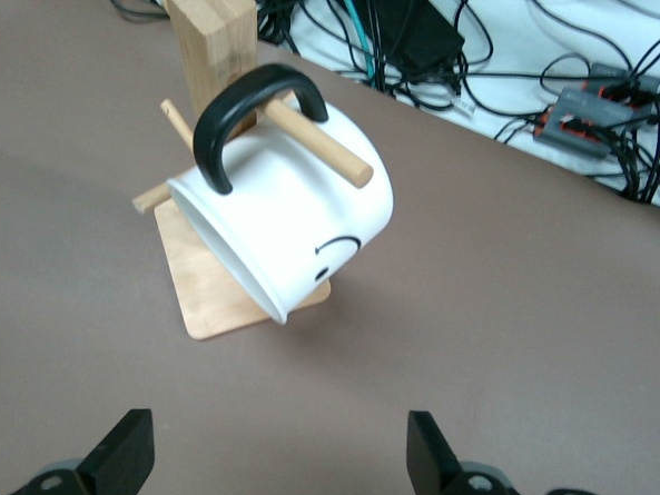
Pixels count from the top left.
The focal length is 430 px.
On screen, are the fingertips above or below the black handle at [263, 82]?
below
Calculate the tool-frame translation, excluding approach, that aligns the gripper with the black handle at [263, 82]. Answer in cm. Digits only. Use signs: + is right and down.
(-0.7, -13.6)
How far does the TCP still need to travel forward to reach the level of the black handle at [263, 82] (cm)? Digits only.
1.7
